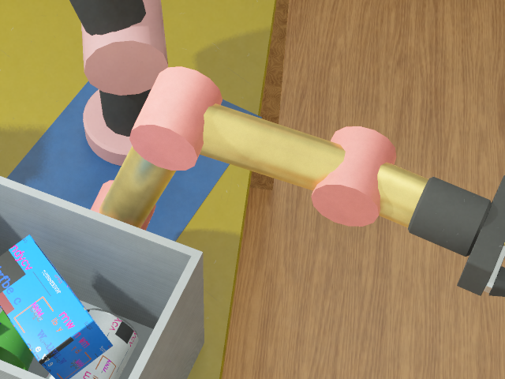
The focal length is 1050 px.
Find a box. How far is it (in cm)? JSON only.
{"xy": [47, 312], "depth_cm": 109.5}
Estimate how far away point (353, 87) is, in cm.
268.4
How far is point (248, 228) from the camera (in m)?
2.44
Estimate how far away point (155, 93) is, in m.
1.01
